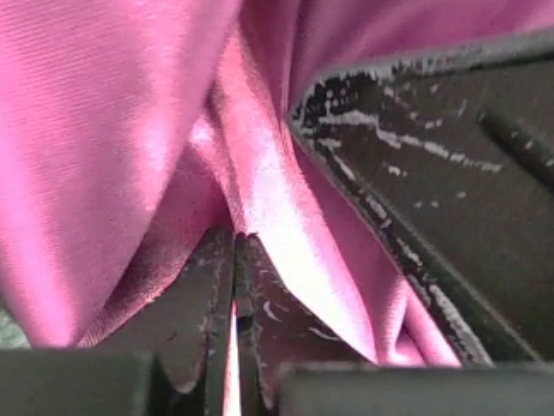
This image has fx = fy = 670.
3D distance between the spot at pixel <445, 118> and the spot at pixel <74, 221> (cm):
6.1
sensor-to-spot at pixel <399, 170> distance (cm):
10.2
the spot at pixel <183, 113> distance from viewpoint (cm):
10.9
